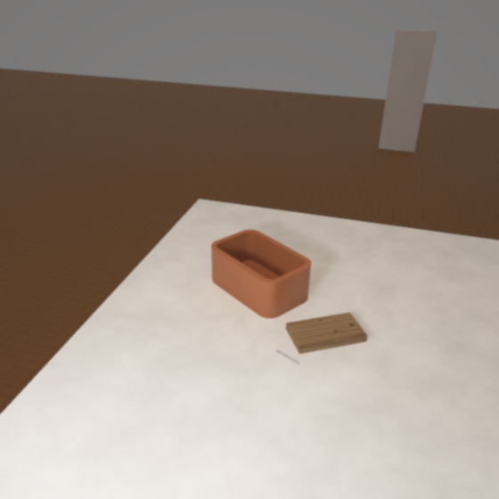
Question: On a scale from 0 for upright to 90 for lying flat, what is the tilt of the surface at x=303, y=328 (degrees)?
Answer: ~90 deg

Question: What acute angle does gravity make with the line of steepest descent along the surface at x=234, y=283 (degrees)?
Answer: ~0 deg

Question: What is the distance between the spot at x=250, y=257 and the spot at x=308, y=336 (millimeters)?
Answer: ~213 millimeters

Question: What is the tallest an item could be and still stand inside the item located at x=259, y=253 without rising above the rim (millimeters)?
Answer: ~54 millimeters

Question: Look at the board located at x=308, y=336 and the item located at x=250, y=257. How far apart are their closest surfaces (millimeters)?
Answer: ~27 millimeters

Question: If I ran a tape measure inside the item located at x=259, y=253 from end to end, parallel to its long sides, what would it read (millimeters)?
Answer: ~130 millimeters

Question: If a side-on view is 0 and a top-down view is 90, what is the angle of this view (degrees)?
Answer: ~30 deg

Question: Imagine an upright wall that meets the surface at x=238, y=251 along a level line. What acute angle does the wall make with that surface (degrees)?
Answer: ~0 deg

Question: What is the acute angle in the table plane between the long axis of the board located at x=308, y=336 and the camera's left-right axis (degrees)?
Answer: ~16 deg

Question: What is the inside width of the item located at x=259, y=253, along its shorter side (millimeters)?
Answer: ~77 millimeters

